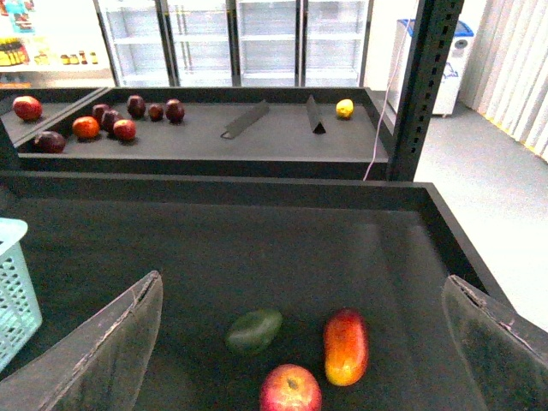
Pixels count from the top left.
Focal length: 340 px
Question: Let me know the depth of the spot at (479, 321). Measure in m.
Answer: I'd estimate 0.083 meters.

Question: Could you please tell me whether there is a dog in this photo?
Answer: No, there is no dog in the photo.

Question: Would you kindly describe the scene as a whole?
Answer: Two gripper fingers reach in over a dark surface where a few pieces of fruit or vegetable-like items lie. Part of a pale basket shows at the left, and more round, fruit-like items sit on another dark surface further back. Behind that are white shelves and a pale floor.

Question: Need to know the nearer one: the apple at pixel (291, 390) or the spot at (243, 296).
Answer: The apple at pixel (291, 390).

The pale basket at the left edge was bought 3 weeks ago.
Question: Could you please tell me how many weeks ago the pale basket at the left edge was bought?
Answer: It was bought 3 weeks ago.

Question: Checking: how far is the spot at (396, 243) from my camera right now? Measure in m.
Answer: About 0.738 meters.

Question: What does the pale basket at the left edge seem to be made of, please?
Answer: Plastic, it seems

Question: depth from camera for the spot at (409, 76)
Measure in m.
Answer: The camera is 0.710 meters from the spot at (409, 76).

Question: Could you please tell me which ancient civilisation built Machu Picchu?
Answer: The Inca

